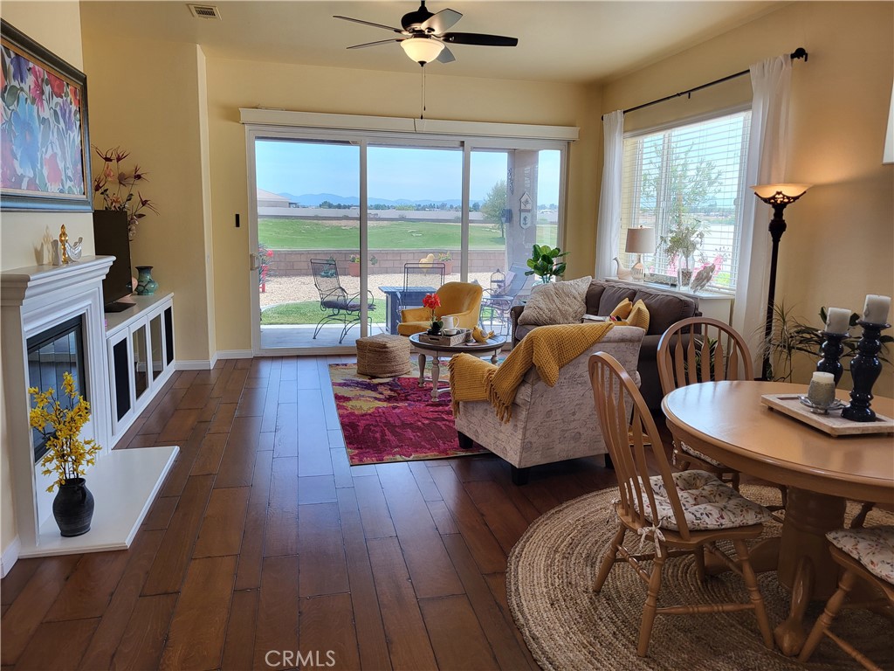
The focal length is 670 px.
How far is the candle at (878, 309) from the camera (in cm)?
256.0
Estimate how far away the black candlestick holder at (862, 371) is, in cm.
260.2
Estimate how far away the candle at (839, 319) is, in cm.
275.5
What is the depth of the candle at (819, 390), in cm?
252.4
